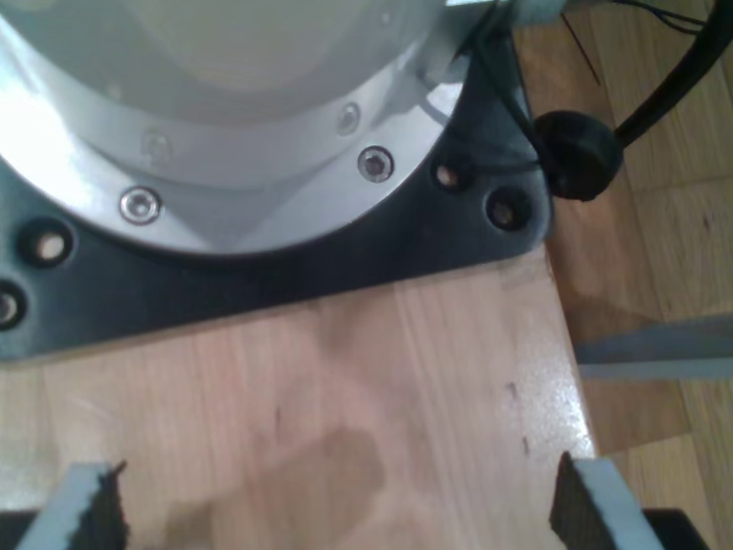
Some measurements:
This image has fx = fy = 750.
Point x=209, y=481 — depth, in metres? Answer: 0.18 metres
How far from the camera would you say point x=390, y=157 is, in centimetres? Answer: 15 centimetres
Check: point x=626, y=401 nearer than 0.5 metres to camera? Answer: no
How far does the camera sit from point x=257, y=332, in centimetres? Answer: 19 centimetres
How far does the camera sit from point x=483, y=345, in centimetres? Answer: 20 centimetres
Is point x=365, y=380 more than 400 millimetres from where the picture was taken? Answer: no
